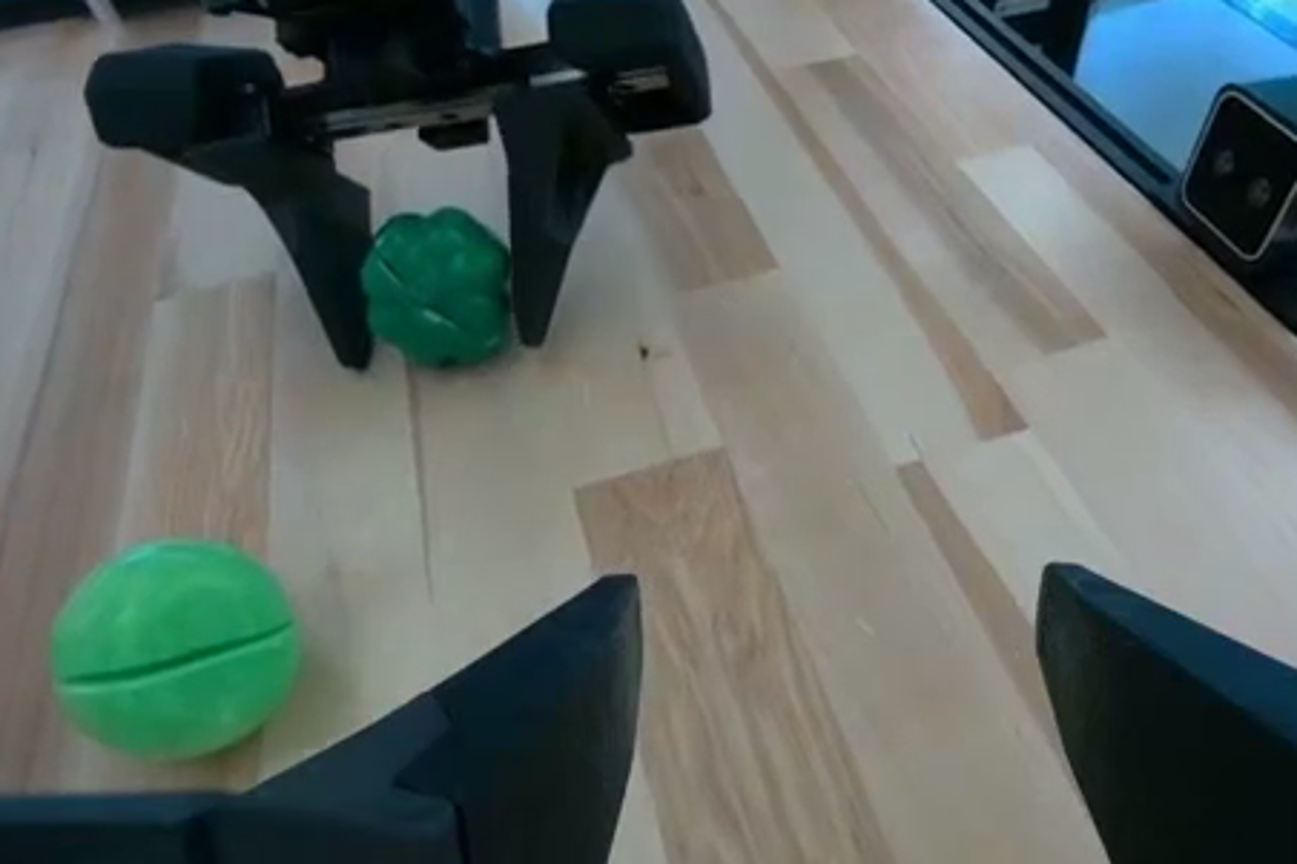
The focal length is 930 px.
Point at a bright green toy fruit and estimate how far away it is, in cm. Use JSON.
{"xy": [176, 638], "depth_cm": 20.2}
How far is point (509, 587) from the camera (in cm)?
25.5
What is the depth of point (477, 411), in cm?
30.0
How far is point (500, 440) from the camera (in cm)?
29.1
